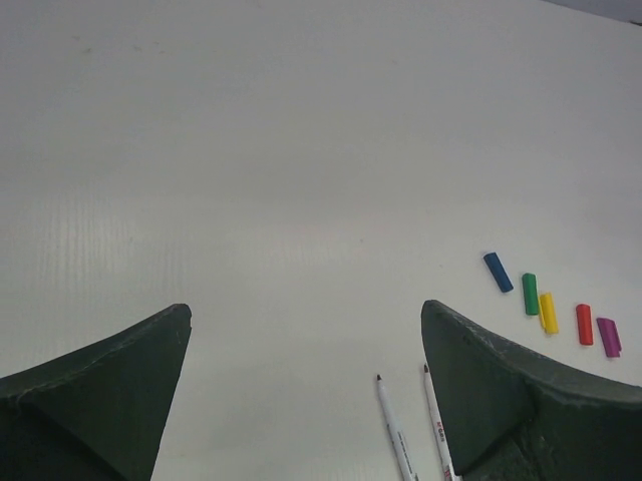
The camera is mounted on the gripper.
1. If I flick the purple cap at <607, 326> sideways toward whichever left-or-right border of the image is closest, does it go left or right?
right
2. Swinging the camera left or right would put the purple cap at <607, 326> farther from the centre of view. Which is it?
left
